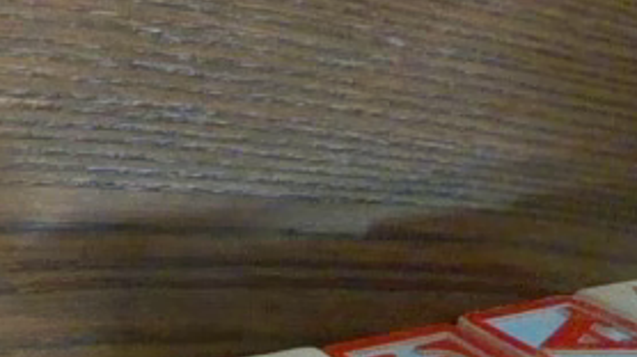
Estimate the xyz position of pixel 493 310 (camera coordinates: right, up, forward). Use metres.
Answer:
(0.031, -0.024, 0.142)

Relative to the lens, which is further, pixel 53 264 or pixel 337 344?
pixel 337 344

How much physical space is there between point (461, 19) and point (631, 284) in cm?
7.2

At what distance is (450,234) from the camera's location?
13.5 centimetres

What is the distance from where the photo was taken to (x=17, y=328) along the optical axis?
3.71 inches

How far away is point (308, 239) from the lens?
0.118m

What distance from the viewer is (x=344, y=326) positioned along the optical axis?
0.127m

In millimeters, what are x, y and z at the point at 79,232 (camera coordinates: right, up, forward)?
(-32, -7, 96)

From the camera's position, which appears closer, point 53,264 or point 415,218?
point 53,264

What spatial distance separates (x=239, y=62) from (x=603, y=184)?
8.4 cm

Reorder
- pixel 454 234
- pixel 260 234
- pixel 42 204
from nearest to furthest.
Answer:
pixel 42 204 < pixel 260 234 < pixel 454 234

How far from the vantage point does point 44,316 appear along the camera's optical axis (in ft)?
0.315

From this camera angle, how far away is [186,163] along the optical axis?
0.103 meters

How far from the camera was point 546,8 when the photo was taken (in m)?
0.134

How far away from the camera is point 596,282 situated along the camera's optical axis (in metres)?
0.162

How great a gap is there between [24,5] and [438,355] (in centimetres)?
8.1

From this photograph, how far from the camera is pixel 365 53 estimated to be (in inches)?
4.56

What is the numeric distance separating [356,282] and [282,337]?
1.5 centimetres

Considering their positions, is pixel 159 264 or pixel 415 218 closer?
pixel 159 264

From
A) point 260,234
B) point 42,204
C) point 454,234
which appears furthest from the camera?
point 454,234

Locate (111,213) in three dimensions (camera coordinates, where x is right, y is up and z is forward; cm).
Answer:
(-2.8, -0.5, 9.8)

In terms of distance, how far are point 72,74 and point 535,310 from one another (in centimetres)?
9.5
